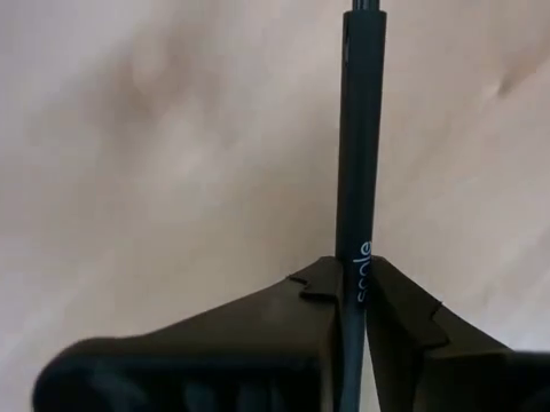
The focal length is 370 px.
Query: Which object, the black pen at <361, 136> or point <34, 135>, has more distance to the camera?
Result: point <34, 135>
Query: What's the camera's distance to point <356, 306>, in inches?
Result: about 3.4in
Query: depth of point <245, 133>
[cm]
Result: about 12.1cm
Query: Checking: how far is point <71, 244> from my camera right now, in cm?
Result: about 11.8cm
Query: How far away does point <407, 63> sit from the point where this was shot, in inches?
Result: about 4.9in
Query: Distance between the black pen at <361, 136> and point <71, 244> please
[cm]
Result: about 9.3cm
